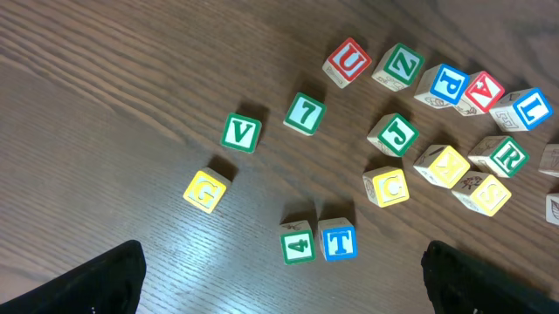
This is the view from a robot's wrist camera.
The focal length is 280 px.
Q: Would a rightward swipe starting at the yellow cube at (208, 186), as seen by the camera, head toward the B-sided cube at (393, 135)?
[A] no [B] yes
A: [B]
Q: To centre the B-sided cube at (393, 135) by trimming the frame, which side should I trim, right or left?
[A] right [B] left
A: [B]
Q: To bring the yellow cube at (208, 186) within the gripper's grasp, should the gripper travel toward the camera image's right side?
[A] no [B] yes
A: [A]
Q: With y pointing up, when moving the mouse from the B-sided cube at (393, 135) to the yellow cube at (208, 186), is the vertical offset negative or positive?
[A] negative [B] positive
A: [A]
